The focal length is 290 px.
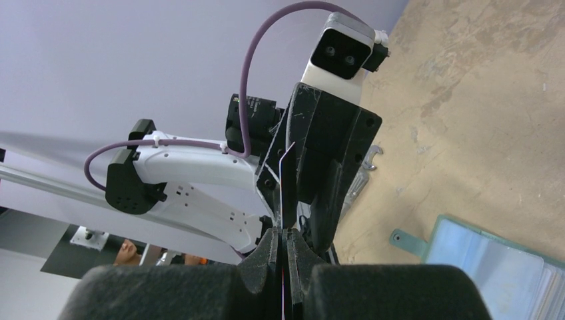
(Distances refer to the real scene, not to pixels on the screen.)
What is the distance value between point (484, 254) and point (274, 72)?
585mm

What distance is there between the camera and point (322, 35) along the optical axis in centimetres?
23.1

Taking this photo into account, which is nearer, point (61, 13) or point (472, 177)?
point (472, 177)

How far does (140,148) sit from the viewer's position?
15.55 inches

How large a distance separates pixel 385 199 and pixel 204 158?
0.292 metres

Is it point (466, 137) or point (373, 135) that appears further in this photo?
point (466, 137)

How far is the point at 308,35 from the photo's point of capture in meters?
0.677

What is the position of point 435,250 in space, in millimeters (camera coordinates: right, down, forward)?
(174, 102, 338)

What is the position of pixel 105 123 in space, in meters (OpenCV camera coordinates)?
(-0.480, -0.105, 0.756)

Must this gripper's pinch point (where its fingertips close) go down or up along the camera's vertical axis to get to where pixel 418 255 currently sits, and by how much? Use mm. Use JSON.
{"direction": "down", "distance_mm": 82}

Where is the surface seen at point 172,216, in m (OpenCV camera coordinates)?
(-0.192, 0.088, 0.481)

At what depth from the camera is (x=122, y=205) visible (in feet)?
1.409

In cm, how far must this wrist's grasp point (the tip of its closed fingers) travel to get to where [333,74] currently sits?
16.5

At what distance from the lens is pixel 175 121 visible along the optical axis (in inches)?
30.12

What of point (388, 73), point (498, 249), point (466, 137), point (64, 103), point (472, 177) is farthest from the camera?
point (64, 103)

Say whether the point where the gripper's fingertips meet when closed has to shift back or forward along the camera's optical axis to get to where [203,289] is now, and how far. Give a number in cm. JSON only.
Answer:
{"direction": "back", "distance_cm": 11.4}

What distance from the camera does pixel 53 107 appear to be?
2.382ft

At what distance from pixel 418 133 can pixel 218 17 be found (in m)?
0.499

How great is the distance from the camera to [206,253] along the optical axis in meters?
1.131

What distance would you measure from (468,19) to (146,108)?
28.12 inches

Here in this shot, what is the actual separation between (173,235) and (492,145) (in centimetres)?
104.6

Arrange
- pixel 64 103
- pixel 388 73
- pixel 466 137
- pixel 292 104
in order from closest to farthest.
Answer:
pixel 292 104
pixel 466 137
pixel 388 73
pixel 64 103

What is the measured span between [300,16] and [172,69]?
329 mm

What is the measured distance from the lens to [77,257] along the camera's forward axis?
1.186 metres

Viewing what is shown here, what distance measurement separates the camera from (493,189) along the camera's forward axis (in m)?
0.307

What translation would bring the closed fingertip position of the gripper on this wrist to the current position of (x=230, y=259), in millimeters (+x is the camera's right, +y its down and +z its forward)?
(-226, 352, 1018)

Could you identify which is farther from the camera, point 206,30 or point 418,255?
point 206,30
